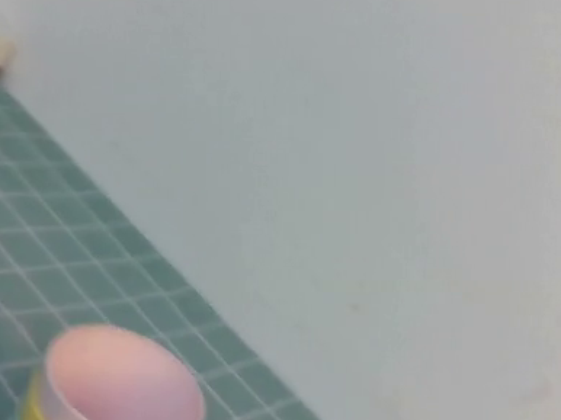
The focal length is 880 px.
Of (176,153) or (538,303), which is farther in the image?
(176,153)

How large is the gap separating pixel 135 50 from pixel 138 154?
93 mm

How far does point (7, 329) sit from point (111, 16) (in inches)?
13.13

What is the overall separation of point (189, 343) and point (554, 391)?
278mm

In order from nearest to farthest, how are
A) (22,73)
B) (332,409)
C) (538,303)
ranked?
(538,303)
(332,409)
(22,73)

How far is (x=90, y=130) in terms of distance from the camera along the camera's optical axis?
0.835 metres

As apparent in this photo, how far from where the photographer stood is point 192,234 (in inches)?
30.40

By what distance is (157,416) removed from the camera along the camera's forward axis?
400mm

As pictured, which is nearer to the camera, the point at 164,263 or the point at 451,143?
the point at 451,143

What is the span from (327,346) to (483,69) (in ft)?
0.800

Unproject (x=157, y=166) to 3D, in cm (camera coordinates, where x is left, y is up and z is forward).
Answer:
(11.1, 3.9, 79.1)

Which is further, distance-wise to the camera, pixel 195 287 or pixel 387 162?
pixel 195 287

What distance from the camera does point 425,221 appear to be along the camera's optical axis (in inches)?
25.35

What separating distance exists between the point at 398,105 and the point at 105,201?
310 millimetres

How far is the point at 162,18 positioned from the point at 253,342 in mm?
293

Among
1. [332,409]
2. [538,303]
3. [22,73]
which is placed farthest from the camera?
[22,73]

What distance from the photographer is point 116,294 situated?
705 mm

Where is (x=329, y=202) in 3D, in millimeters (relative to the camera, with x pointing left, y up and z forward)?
(-38, 6, 690)

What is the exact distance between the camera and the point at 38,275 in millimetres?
673

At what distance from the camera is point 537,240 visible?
59.7 centimetres

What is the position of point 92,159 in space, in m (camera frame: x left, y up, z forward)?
(0.180, 0.049, 0.836)

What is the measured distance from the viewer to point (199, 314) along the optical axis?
743mm

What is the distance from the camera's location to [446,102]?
0.626 meters
